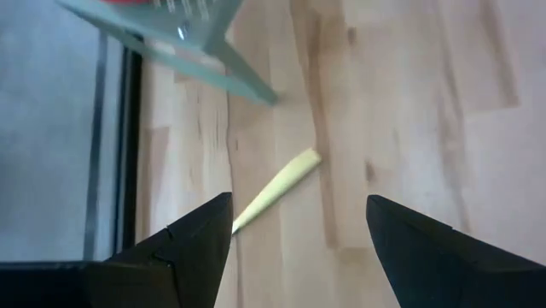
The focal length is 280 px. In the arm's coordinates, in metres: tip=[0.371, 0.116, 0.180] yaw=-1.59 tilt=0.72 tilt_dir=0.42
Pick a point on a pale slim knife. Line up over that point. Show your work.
Pale slim knife: at (274, 190)
Where the gripper would land: (350, 224)
Gap right in the image ≈ -0.070 m
Gap up in the image ≈ 0.035 m
Image right, in the arm's axes = (cos(yaw), sin(yaw)) = (cos(-1.59), sin(-1.59)) = (-0.019, -1.000)
Image up, in the arm's axes = (-sin(yaw), cos(yaw)) = (1.000, -0.019)
Move = gap right × image right + gap up × image up = -0.070 × (-0.019, -1.000) + 0.035 × (1.000, -0.019) = (0.036, 0.069) m
New position = tip + move = (0.371, 0.116) + (0.036, 0.069) = (0.407, 0.185) m
Length of the move = √(0.036² + 0.069²) = 0.078 m
Lined up already (within 0.02 m)? 0.078 ≥ 0.02, so no
